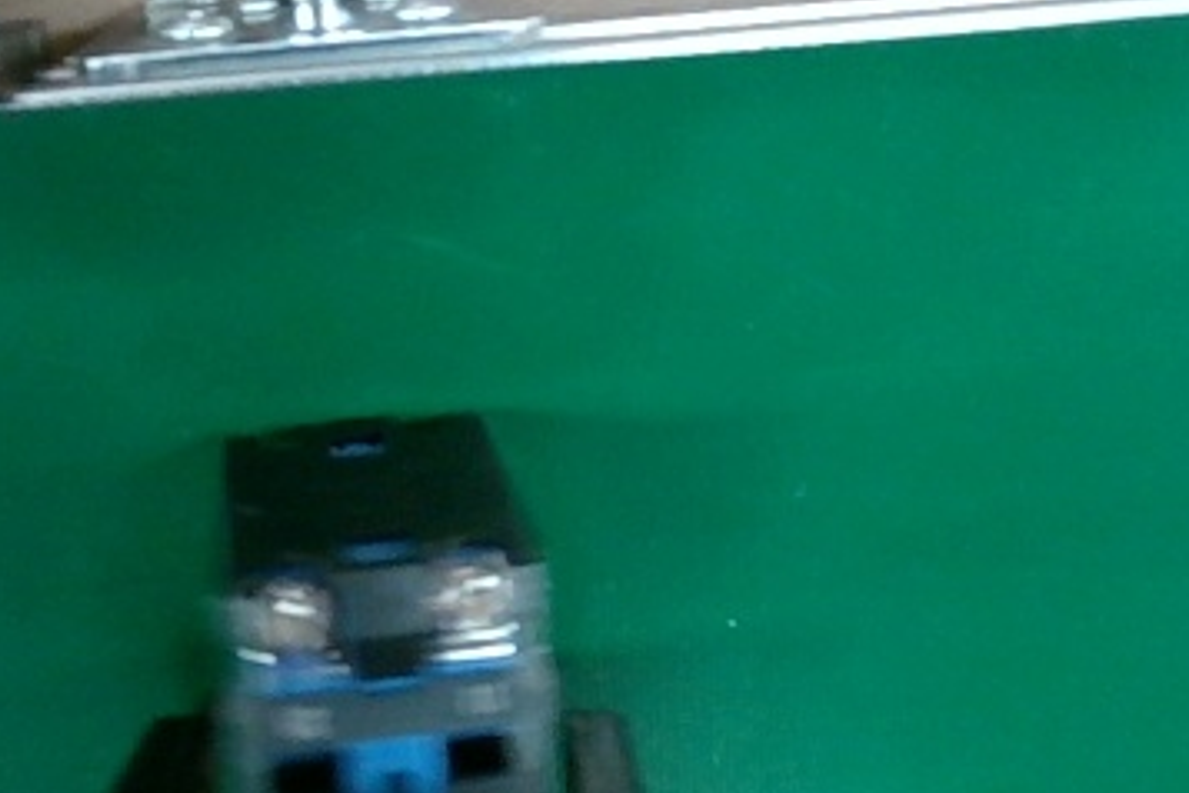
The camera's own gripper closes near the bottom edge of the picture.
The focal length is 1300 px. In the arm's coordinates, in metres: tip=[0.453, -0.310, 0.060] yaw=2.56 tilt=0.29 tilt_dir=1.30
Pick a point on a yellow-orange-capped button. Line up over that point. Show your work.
Yellow-orange-capped button: at (384, 651)
Spot straight below the gripper: (389, 786)
Error right in the image ≈ 0.000 m
Error up in the image ≈ 0.045 m
Image right, in the arm's axes = (cos(yaw), sin(yaw)) = (cos(2.56), sin(2.56)) = (-0.836, 0.549)
Image up, in the arm's axes = (-sin(yaw), cos(yaw)) = (-0.549, -0.836)
Move = error right * image right + error up * image up = 0.000 * (-0.836, 0.549) + 0.045 * (-0.549, -0.836) = (-0.025, -0.038) m
Goal = tip + move = (0.453, -0.310) + (-0.025, -0.038) = (0.428, -0.348) m
Distance to move = sqrt((-0.025)^2 + (-0.038)^2) = 0.045 m
Lined up to begin with (within 0.02 m)? 0.045 >= 0.02, so no
